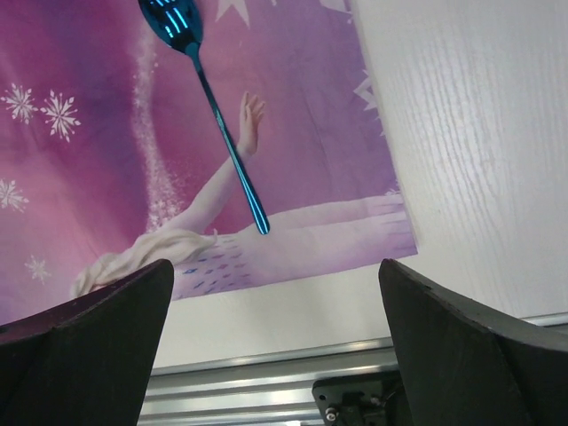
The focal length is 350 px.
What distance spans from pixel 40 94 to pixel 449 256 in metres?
0.382

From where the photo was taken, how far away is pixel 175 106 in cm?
28.5

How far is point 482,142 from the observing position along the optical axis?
0.247 meters

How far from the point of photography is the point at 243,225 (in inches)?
12.29

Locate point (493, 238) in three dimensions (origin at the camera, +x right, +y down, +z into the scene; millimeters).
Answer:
(165, 17, 270)

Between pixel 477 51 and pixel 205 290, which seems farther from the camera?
pixel 205 290

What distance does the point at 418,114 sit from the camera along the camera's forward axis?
9.80 inches

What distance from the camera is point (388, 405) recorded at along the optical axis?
319mm

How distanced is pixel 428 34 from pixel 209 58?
0.158 meters

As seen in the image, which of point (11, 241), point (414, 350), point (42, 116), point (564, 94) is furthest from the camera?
point (11, 241)

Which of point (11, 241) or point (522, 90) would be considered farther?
point (11, 241)

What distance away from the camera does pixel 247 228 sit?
1.025 feet

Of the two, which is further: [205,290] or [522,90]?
[205,290]

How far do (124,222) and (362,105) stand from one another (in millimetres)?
246

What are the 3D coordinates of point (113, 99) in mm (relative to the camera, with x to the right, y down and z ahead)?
(-145, -99, 294)

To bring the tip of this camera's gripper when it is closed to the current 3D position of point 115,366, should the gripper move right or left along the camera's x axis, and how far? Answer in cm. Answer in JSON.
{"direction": "left", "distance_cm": 4.3}

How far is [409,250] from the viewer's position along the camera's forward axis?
0.935 feet

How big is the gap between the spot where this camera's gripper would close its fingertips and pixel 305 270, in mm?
169

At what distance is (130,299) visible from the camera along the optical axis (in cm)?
10.6

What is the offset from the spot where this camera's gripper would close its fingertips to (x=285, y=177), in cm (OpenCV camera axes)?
(0.5, -5.1, 13.8)

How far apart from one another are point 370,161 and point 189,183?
15.7cm

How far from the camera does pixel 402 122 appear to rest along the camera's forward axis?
0.831 feet

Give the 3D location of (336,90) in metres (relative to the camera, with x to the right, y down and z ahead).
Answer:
(0.039, -0.092, 0.253)

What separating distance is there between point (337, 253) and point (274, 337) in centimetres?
12.0

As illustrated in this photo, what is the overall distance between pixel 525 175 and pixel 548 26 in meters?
0.096

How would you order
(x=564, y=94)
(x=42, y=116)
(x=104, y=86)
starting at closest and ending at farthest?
1. (x=564, y=94)
2. (x=104, y=86)
3. (x=42, y=116)

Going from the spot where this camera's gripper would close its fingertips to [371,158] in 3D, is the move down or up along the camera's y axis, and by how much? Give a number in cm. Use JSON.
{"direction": "up", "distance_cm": 6.4}
